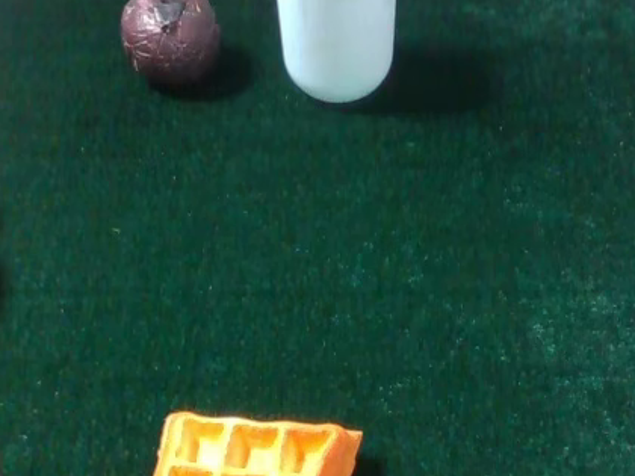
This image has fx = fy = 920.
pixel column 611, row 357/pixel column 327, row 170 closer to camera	Pixel column 611, row 357
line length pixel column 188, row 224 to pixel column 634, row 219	244 mm
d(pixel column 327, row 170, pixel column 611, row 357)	190 mm
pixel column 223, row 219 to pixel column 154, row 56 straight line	117 mm
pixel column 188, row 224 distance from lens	509 mm
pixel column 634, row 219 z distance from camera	502 mm
